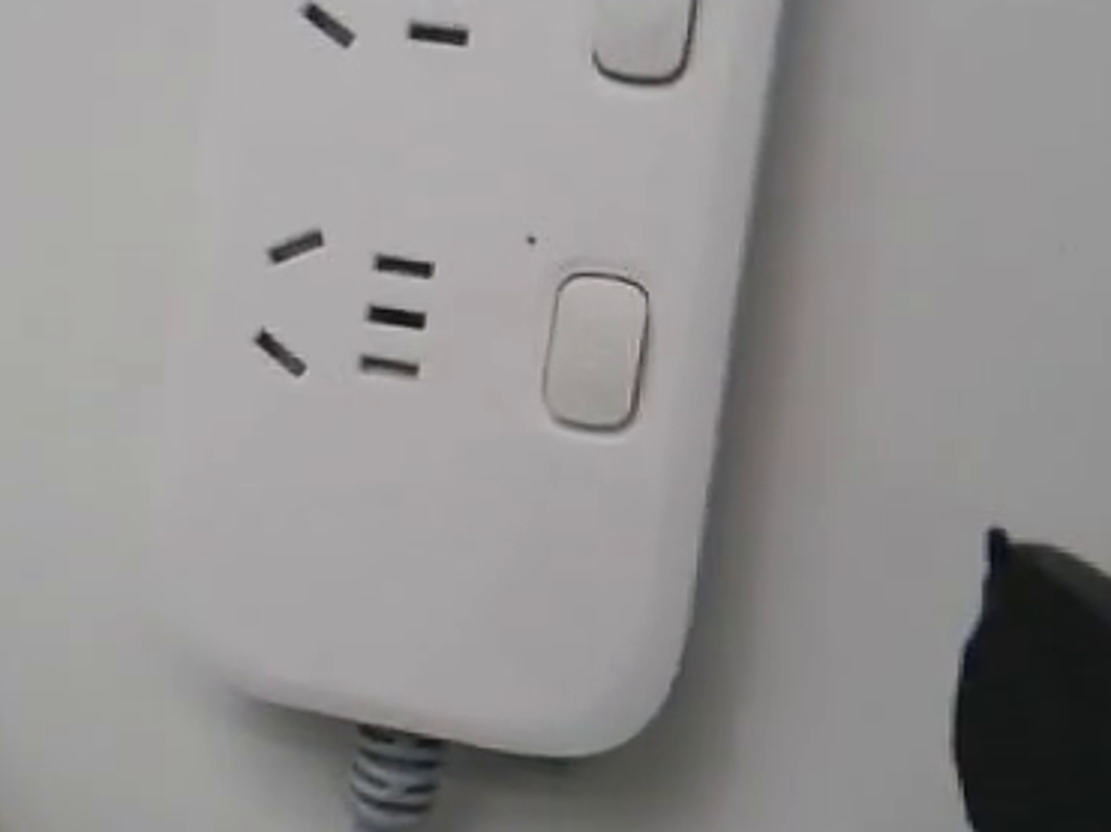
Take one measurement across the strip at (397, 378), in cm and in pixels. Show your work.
Physical size: about 6.9 cm
Edge pixels: (168, 349), (719, 420)
Size in pixels = sqrt((719 - 168)^2 + (420 - 349)^2) = 556 px
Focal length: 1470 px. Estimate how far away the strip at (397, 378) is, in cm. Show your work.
Depth = focal length * physical size / size in pixels = 1470 * 6.9 / 556 = 18.2 cm
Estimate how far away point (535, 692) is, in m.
0.175
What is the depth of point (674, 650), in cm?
17.5
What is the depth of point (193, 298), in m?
0.186
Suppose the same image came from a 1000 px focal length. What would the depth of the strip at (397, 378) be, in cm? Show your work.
Depth = focal length * physical size / size in pixels = 1000 * 6.9 / 556 = 12.4 cm
